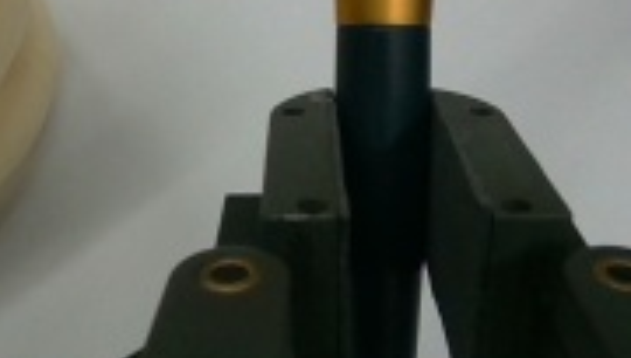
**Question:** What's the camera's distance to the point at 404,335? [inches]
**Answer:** 3.8

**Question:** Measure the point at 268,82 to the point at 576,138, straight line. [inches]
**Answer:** 3.7

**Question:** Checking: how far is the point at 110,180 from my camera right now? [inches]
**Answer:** 8.2

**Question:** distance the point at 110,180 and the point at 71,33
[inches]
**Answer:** 2.0

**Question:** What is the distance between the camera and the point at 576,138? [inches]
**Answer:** 9.0

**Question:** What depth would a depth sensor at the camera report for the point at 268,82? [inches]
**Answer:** 8.9

